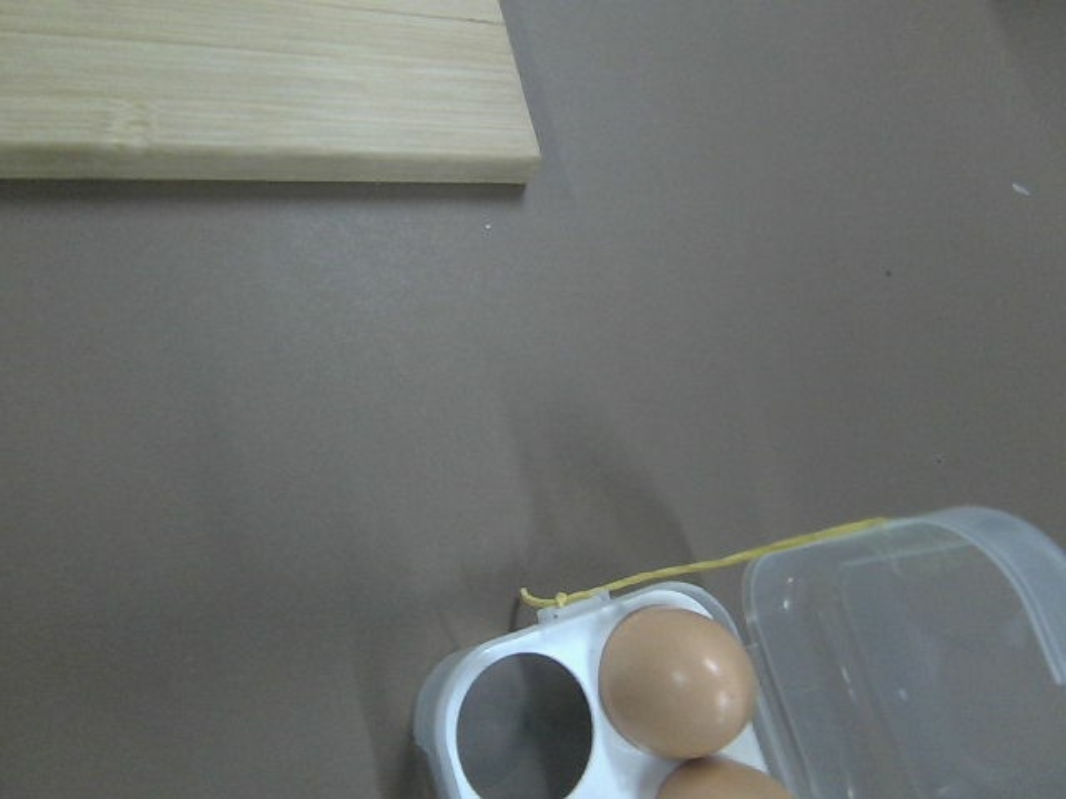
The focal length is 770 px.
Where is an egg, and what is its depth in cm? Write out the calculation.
Pixel: (675, 669)
Edge pixels: (605, 648), (750, 720)
Apparent size = √((750 − 605)² + (720 − 648)²) = 162 px
Real size ≈ 4.4 cm
Distance = focal length × real size ÷ apparent size = 770 × 4.4 ÷ 162 = 20.9 cm
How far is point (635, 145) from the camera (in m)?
0.347
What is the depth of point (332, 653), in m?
0.232
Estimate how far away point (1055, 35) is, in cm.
54.2
